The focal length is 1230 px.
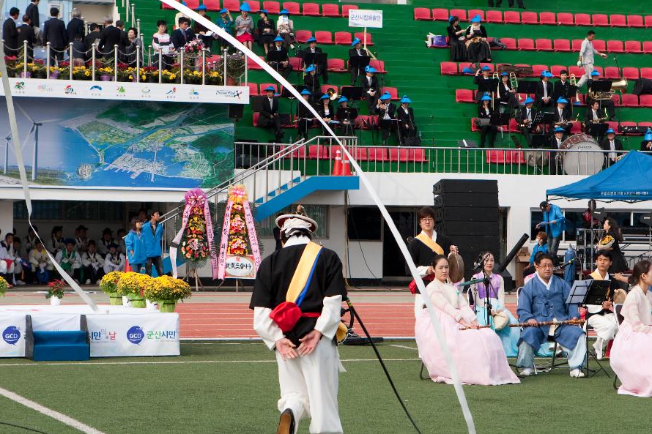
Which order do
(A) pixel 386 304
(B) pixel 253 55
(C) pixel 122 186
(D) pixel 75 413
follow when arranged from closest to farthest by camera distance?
1. (B) pixel 253 55
2. (D) pixel 75 413
3. (A) pixel 386 304
4. (C) pixel 122 186

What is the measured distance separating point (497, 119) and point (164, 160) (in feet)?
28.4

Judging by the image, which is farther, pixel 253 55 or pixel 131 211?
pixel 131 211

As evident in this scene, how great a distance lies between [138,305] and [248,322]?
11.8 ft

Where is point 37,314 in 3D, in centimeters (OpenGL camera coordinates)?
(-352, -119, -1505)

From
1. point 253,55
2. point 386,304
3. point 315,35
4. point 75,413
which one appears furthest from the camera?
point 315,35

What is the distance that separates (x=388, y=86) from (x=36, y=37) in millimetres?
9682

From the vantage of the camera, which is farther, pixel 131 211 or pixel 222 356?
pixel 131 211

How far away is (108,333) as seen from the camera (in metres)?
15.1

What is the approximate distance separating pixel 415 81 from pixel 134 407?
23973 mm

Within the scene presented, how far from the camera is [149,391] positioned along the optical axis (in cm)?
1189

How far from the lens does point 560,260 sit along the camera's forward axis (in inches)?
1041

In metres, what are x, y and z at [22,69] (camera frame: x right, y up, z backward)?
(-6.75, 3.29, -27.41)

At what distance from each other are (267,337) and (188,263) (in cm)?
1997

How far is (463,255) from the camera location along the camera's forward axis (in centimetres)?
2603

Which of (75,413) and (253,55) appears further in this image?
(75,413)

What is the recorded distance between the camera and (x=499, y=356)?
12651 millimetres

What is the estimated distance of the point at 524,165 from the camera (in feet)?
98.5

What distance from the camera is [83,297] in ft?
45.1

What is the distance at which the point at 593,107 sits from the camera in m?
32.7

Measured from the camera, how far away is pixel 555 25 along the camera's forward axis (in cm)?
3704

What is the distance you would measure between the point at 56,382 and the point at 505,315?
4.88 metres

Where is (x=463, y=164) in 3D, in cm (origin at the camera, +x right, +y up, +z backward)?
(334, 128, -2978)
